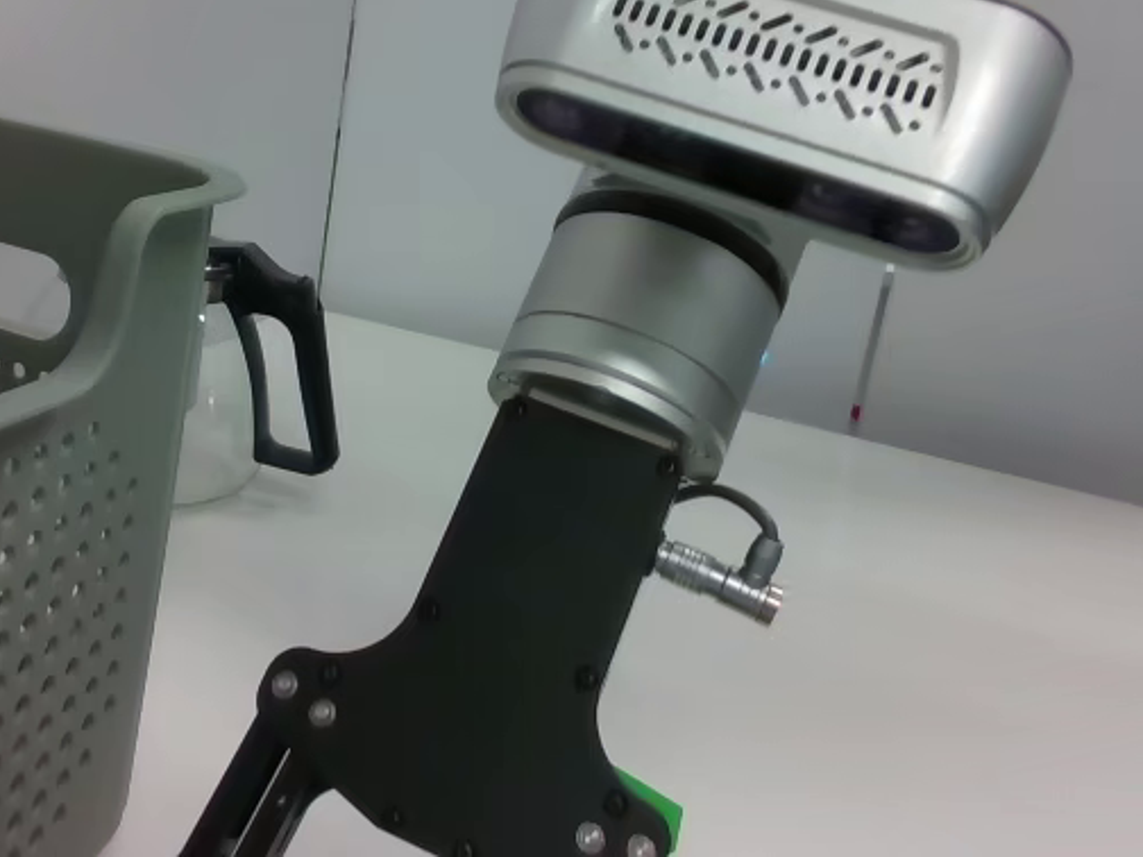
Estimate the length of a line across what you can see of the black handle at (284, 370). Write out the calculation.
Actual span ≈ 11.3 cm
Edges: (251, 245), (313, 475)
Span in the image = √((313 − 251)² + (475 − 245)²) = 238 px
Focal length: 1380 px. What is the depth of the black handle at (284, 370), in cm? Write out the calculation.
Distance = focal length × actual span / span in the image = 1380 × 11.3 / 238 = 65.5 cm
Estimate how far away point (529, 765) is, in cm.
27.6
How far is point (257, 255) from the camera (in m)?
0.620
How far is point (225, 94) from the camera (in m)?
0.853
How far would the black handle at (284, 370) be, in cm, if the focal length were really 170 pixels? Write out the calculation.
Distance = focal length × actual span / span in the image = 170 × 11.3 / 238 = 8.1 cm
